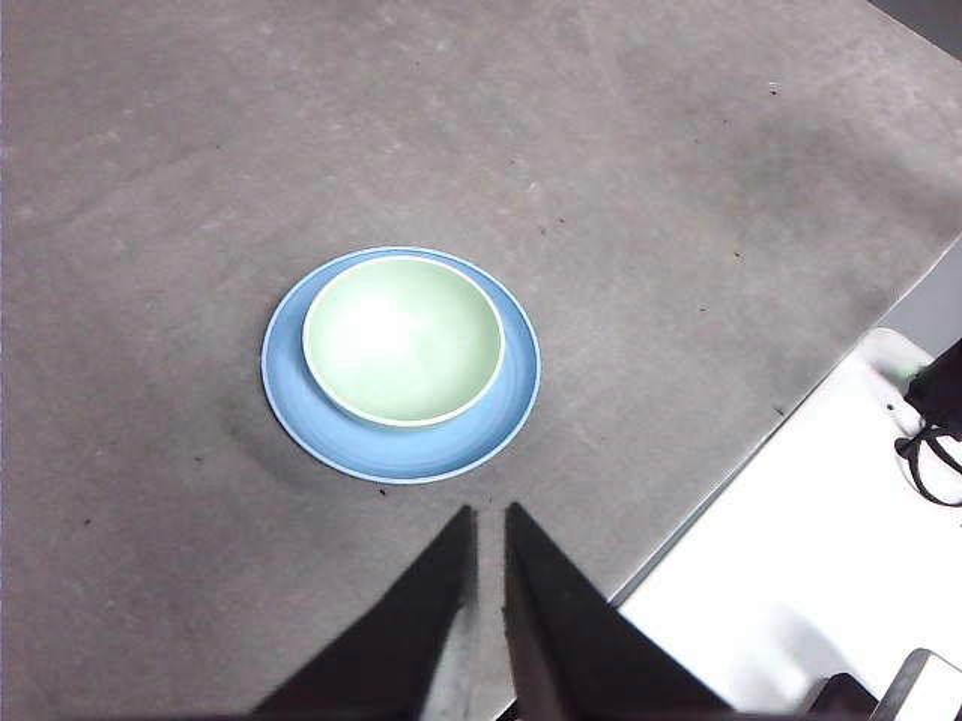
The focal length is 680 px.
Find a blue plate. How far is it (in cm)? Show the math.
Position in the image: (382, 454)
Edges: (262, 365), (540, 365)
Apparent size = 540 - 262 = 278 px
True size ≈ 20.4 cm
Distance from the camera = focal length * true size / apparent size = 680 * 20.4 / 278 = 49.9 cm
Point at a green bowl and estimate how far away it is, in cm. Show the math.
Position in the image: (402, 331)
Edges: (302, 340), (504, 340)
Apparent size = 504 - 302 = 202 px
True size ≈ 14.7 cm
Distance from the camera = focal length * true size / apparent size = 680 * 14.7 / 202 = 49.5 cm
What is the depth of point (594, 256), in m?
0.605
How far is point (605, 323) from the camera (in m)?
0.569
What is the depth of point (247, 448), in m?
0.471
